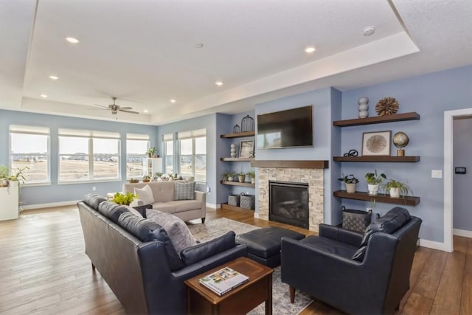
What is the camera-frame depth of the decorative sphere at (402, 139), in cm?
384.8
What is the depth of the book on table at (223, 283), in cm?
157.3
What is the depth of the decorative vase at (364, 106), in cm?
421.1
